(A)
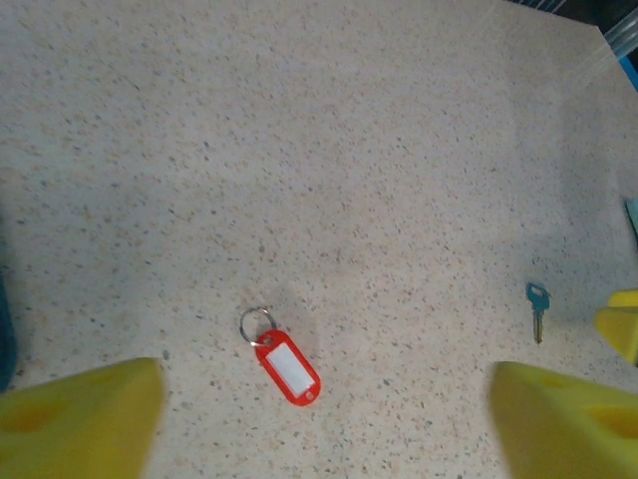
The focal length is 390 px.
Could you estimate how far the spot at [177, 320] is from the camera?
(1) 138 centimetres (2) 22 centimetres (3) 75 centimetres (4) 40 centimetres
2
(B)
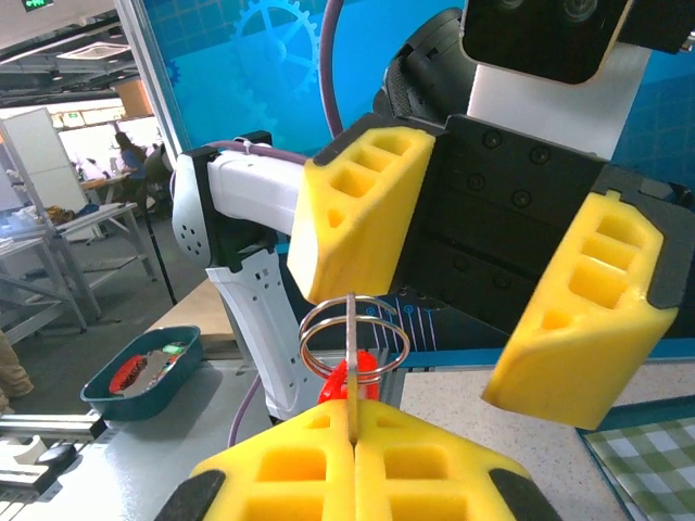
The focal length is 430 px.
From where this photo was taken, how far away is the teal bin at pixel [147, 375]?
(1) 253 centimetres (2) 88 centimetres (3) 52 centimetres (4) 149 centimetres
2
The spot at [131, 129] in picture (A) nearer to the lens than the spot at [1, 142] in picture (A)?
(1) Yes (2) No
2
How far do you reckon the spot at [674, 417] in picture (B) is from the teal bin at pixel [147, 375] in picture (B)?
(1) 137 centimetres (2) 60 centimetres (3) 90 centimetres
3
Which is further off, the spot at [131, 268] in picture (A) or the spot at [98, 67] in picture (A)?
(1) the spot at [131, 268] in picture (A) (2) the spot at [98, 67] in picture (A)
2
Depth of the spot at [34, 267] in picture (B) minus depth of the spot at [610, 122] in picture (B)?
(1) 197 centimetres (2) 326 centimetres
2
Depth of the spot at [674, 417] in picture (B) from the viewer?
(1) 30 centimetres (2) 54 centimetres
2
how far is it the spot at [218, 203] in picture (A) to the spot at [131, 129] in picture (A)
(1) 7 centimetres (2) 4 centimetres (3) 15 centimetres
1
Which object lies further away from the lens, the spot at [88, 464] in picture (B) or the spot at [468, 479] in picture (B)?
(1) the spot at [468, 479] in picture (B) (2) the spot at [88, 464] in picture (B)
2
